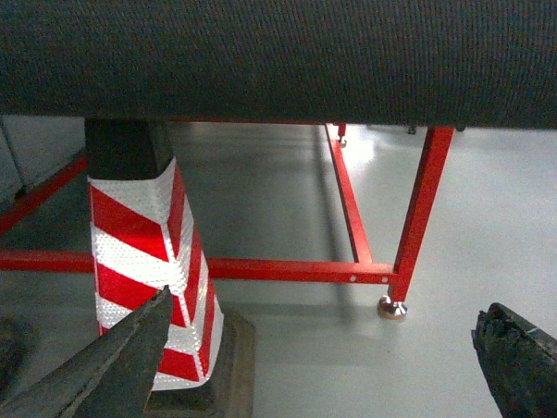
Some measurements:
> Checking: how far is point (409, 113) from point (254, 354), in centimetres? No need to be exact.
Approximately 83 cm.
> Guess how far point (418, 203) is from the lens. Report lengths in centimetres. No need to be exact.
Roughly 82 cm from the viewpoint.
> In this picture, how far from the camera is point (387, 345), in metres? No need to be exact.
The camera is 0.91 m from point (387, 345).
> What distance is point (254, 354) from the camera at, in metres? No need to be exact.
Looks like 0.87 m.
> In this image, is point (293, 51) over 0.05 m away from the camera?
yes
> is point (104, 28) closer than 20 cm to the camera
yes
